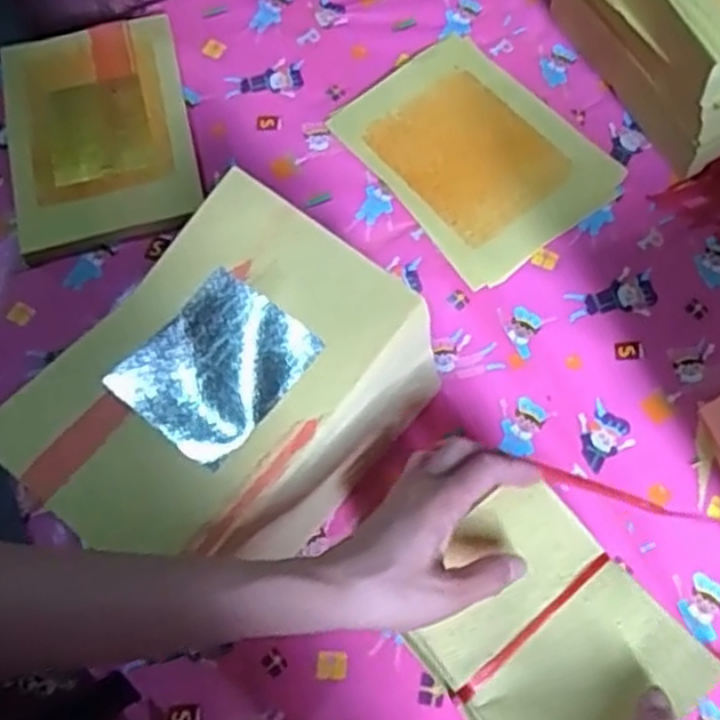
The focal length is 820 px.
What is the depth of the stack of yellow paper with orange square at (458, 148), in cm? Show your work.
Edge pixels: (404, 63), (557, 238)
Actual size ~ 21.4 cm
Apparent size = sqrt((557 - 404)**2 + (238 - 63)**2) = 232 px
Distance = focal length * actual size / apparent size = 820 * 21.4 / 232 = 75.6 cm
